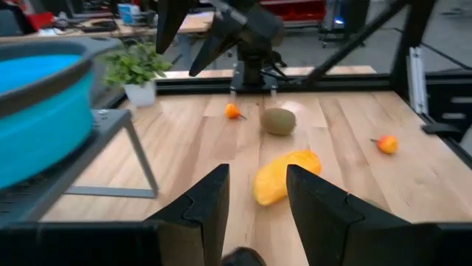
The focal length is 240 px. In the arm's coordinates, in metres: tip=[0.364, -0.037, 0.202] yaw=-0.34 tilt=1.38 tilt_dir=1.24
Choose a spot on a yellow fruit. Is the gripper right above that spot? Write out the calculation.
Yellow fruit: at (271, 176)
Where the gripper would land: below the picture
Gap right in the picture ~ 0.029 m
Gap up in the picture ~ 0.176 m
Picture right, in the arm's axes = (cos(yaw), sin(yaw)) = (cos(-0.34), sin(-0.34)) = (0.943, -0.333)
Picture up, in the arm's axes = (-sin(yaw), cos(yaw)) = (0.333, 0.943)
Move = gap right * picture right + gap up * picture up = 0.029 * (0.943, -0.333) + 0.176 * (0.333, 0.943) = (0.086, 0.156) m
New position = tip + move = (0.364, -0.037) + (0.086, 0.156) = (0.450, 0.119) m
Length of the move = sqrt(0.086**2 + 0.156**2) = 0.178 m
Lined up (within 0.02 m)? 0.178 >= 0.02, so no
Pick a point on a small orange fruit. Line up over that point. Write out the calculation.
Small orange fruit: at (231, 110)
Where the gripper would land: below the picture
Gap right in the picture ~ -0.032 m
Gap up in the picture ~ 0.412 m
Picture right, in the arm's axes = (cos(yaw), sin(yaw)) = (cos(-0.34), sin(-0.34)) = (0.943, -0.333)
Picture up, in the arm's axes = (-sin(yaw), cos(yaw)) = (0.333, 0.943)
Move = gap right * picture right + gap up * picture up = -0.032 * (0.943, -0.333) + 0.412 * (0.333, 0.943) = (0.107, 0.399) m
New position = tip + move = (0.364, -0.037) + (0.107, 0.399) = (0.471, 0.362) m
Length of the move = sqrt(0.107**2 + 0.399**2) = 0.413 m
Lined up before moving (within 0.02 m)? 0.413 >= 0.02, so no
